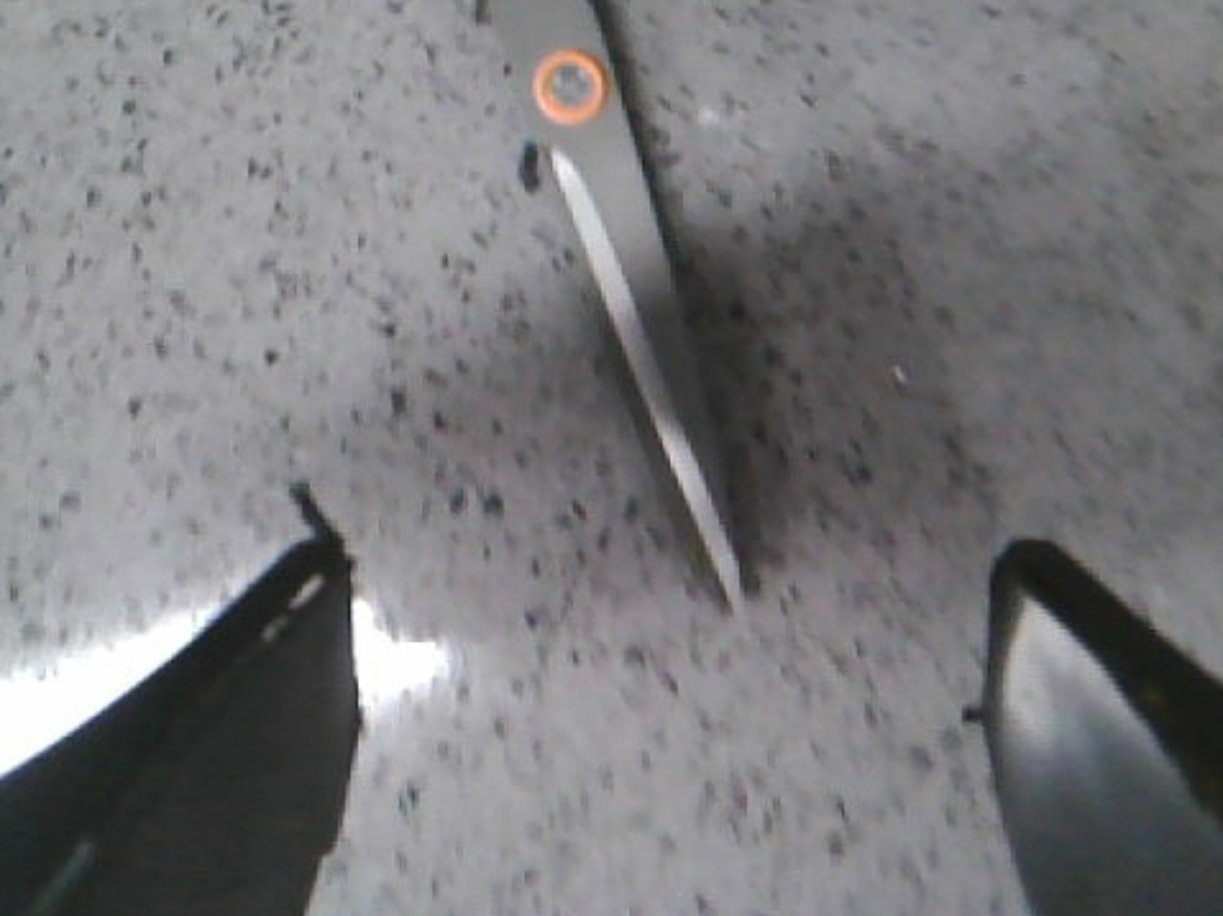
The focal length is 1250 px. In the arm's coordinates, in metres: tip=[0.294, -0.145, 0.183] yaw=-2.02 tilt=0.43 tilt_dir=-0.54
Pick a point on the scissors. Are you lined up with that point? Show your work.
Scissors: at (551, 31)
Spot straight below the gripper: (672, 528)
Offset right in the picture ≈ -0.016 m
Offset up in the picture ≈ 0.075 m
Picture right, in the arm's axes = (cos(yaw), sin(yaw)) = (cos(-2.02), sin(-2.02)) = (-0.434, -0.901)
Picture up, in the arm's axes = (-sin(yaw), cos(yaw)) = (0.901, -0.434)
Move = offset right × picture right + offset up × picture up = -0.016 × (-0.434, -0.901) + 0.075 × (0.901, -0.434) = (0.075, -0.018) m
New position = tip + move = (0.294, -0.145) + (0.075, -0.018) = (0.369, -0.163) m
Length of the move = √(0.075² + (-0.018)²) = 0.077 m
Lined up (within 0.02 m)? 0.077 ≥ 0.02, so no
